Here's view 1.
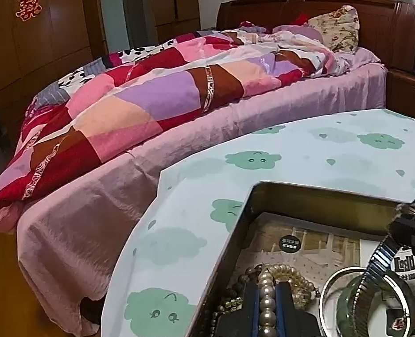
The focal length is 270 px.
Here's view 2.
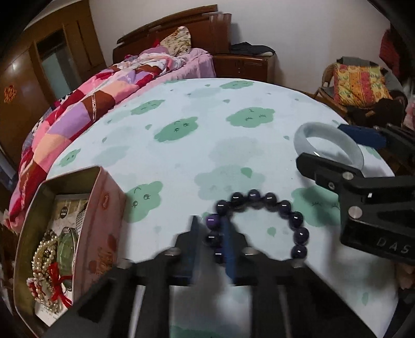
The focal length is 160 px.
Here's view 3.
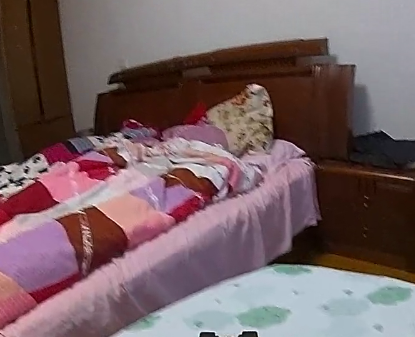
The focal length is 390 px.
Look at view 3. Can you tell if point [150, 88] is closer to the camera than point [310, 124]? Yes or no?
no

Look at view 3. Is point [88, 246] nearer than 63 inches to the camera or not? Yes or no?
yes

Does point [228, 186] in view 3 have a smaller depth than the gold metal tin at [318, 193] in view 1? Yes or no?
no

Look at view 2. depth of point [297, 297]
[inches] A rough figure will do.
roughly 2 inches

